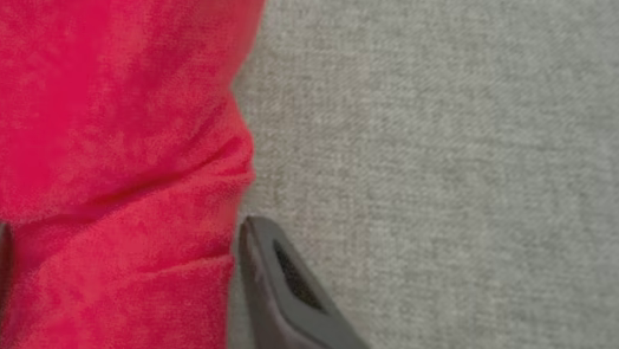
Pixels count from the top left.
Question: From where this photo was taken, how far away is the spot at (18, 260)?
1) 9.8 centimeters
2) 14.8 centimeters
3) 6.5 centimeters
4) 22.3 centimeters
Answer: 1) 9.8 centimeters

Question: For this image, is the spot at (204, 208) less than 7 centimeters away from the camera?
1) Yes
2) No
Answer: 2) No

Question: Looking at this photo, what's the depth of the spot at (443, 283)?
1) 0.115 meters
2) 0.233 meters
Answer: 1) 0.115 meters

